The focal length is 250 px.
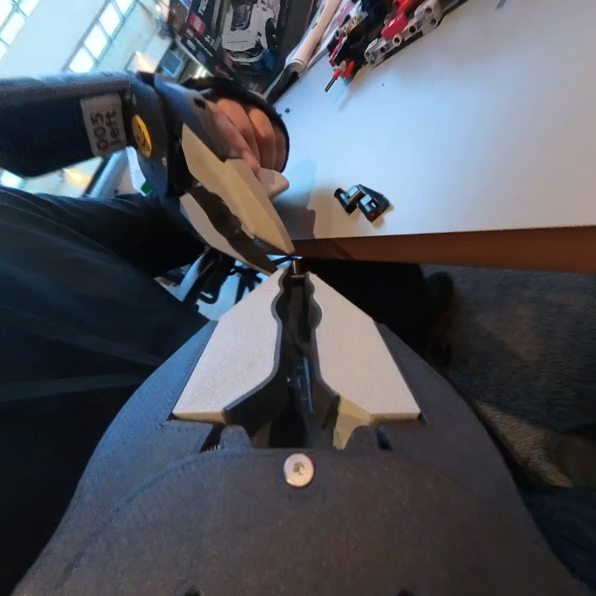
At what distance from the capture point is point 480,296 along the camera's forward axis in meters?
0.750

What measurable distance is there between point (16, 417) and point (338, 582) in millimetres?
237

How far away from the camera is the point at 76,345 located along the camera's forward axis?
0.709 feet

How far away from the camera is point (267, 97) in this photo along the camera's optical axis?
1.948 feet

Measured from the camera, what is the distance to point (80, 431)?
7.22 inches

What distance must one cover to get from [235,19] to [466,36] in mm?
822

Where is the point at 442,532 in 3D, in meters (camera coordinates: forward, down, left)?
(0.042, 0.039, -0.024)

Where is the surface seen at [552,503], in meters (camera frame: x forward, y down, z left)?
(0.191, 0.157, -0.194)

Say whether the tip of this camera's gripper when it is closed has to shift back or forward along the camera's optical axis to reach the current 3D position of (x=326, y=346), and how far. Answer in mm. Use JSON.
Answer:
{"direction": "back", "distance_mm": 68}

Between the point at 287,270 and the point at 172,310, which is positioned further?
the point at 172,310

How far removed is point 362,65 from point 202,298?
0.378m

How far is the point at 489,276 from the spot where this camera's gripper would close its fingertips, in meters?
0.836

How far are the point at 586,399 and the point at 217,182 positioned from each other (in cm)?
80.4

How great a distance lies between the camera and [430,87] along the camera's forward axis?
171 mm

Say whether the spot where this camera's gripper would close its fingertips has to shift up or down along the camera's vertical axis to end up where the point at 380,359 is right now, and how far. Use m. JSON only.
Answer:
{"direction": "down", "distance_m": 0.034}

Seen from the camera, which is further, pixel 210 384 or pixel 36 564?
pixel 210 384

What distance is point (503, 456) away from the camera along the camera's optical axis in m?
0.583

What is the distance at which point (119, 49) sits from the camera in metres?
4.463

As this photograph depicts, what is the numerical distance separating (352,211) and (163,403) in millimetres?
156

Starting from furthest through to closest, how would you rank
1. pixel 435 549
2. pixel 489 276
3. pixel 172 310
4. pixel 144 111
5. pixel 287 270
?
1. pixel 489 276
2. pixel 172 310
3. pixel 144 111
4. pixel 287 270
5. pixel 435 549

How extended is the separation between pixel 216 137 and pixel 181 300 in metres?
0.269

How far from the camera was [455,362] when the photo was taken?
2.392 feet

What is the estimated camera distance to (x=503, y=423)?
60.4 cm

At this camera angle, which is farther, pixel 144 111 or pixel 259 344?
pixel 144 111

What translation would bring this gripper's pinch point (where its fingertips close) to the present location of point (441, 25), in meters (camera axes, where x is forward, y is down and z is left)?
(0.041, -0.197, -0.112)

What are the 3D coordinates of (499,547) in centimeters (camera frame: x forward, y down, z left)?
(4.1, 4.0, -3.3)

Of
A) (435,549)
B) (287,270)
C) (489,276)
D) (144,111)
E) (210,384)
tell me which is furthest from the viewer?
(489,276)
